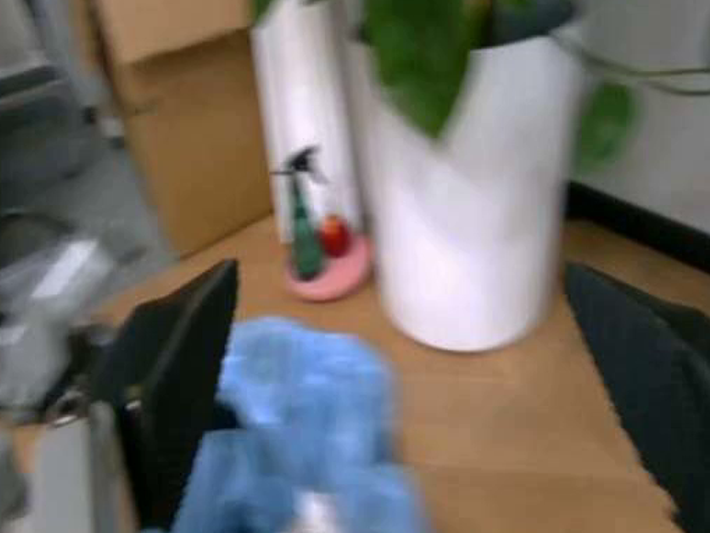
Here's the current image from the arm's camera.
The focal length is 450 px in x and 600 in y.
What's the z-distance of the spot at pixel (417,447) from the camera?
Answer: 28.0 in.
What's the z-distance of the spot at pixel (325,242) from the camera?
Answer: 41.3 in.
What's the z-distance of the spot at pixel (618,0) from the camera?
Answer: 33.7 in.
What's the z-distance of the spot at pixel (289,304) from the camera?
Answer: 39.8 in.
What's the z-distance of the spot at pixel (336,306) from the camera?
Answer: 38.6 in.
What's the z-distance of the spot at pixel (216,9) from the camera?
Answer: 39.3 in.
